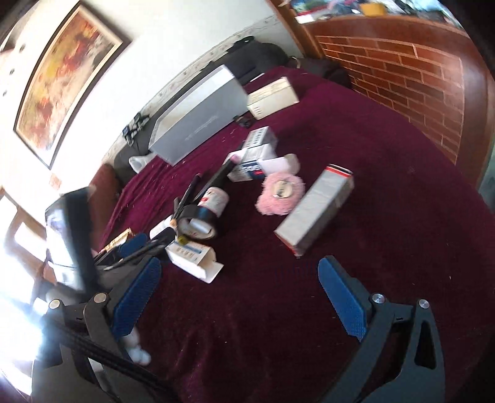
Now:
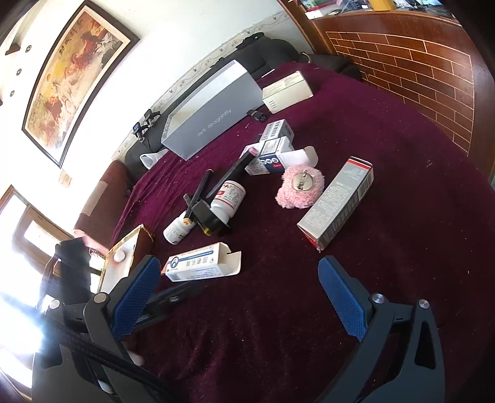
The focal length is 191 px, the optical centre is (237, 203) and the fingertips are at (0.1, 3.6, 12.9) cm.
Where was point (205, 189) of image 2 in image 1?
[192, 194]
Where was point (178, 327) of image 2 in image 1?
[165, 329]
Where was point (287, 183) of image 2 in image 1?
[268, 190]
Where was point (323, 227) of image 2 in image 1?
[301, 234]
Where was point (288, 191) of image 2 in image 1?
[268, 199]
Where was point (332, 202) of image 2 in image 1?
[310, 210]
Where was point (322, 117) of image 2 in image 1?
[306, 124]
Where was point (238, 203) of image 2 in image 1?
[221, 210]
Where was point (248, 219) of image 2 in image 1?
[230, 226]
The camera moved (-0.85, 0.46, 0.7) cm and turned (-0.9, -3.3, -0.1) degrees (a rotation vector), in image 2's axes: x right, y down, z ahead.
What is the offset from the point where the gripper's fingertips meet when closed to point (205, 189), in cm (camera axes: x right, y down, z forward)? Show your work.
Match in image 1: (192, 194)
Lens distortion: small
Without the rotation = (192, 194) rotated by (0.9, 3.3, 0.1) degrees = (203, 191)
Disparity in x = 203 - 205 = -2 px, too small to triangulate
Estimated depth ≈ 34.7 cm
Right of the camera ≈ -6.0 cm
Down from the camera ≈ -2.6 cm
From the fingertips = (right, down, depth) - fingertips = (-6.0, -2.6, 34.7) - (0.1, 3.6, 12.9) = (-6.1, -6.2, 21.8) cm
Between the fingers? no
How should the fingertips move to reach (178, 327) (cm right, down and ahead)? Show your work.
Match in image 1: (165, 329)
Lens distortion: too large to triangulate
Estimated depth ≈ 21.4 cm
Right of the camera ≈ -8.1 cm
Down from the camera ≈ 17.0 cm
From the fingertips = (right, down, depth) - fingertips = (-8.1, 17.0, 21.4) - (0.1, 3.6, 12.9) = (-8.2, 13.4, 8.5) cm
Between the fingers? no
